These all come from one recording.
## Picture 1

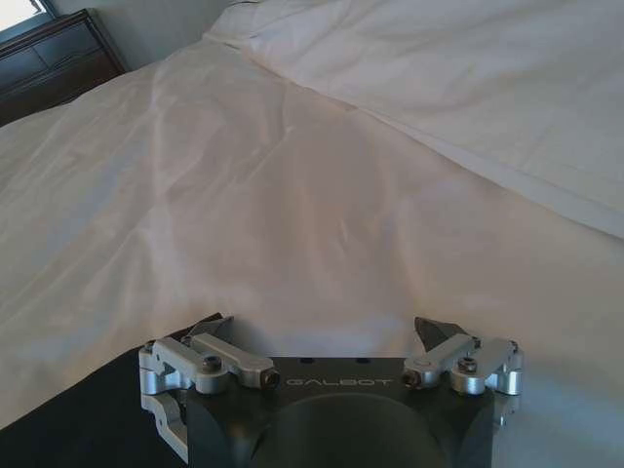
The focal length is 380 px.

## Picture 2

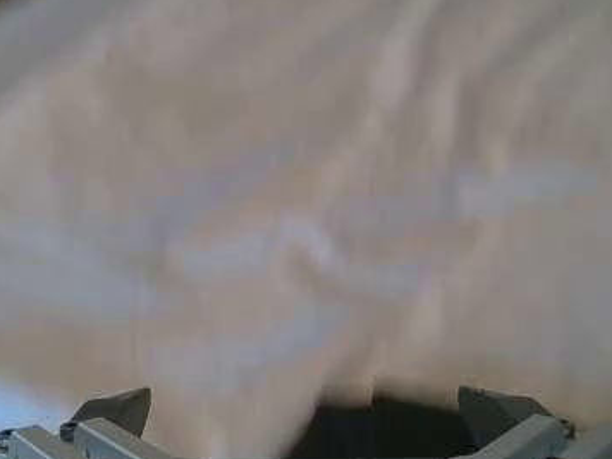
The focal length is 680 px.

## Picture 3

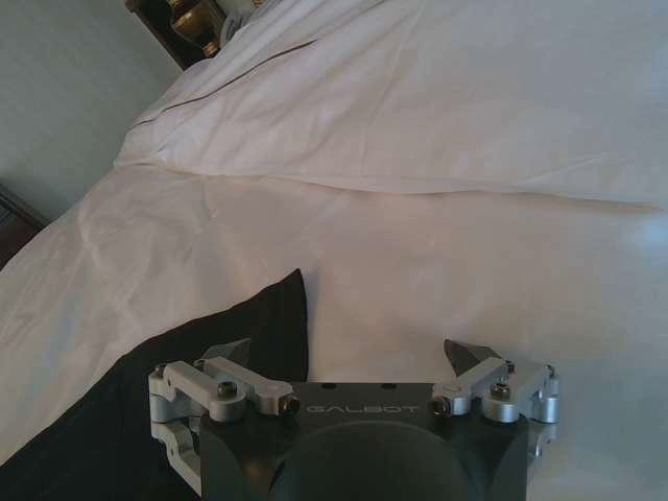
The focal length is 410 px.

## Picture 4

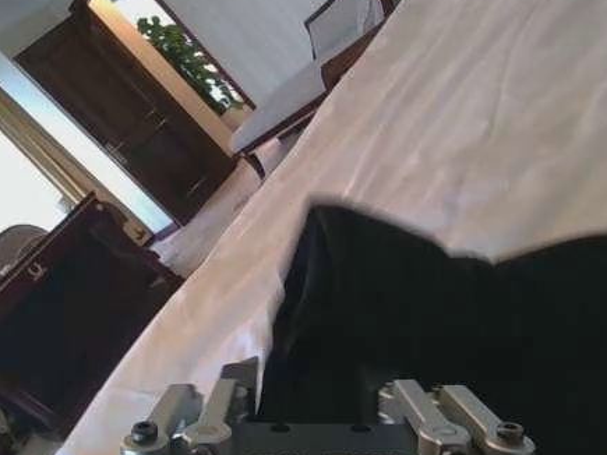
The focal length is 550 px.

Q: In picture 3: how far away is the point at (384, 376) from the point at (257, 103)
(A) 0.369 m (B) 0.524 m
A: (A)
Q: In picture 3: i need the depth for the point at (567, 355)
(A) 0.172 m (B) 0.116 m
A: (A)
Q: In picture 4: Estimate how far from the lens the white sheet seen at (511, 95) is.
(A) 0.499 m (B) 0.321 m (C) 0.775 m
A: (A)
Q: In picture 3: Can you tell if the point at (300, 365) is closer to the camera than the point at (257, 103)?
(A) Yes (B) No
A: (A)
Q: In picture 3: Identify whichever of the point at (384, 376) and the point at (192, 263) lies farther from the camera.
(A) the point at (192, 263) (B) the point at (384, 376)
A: (A)
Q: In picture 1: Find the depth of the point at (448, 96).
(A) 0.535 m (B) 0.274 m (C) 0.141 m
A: (B)
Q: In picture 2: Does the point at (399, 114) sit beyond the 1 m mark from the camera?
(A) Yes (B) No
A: (B)
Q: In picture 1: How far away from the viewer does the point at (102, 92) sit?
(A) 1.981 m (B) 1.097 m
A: (B)
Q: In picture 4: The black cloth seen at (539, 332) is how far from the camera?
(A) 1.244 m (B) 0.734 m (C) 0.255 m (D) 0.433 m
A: (C)
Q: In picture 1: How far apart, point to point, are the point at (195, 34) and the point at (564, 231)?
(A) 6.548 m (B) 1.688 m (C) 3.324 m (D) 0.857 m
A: (C)
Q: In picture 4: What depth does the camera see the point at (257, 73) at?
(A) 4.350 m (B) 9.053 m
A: (A)
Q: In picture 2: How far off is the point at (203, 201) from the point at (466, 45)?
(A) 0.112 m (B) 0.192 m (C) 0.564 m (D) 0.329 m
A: (D)
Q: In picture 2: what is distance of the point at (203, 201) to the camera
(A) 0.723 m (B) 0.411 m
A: (B)
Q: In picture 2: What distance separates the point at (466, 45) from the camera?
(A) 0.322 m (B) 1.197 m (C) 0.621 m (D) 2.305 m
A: (C)
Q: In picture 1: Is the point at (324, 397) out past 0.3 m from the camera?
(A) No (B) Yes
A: (A)
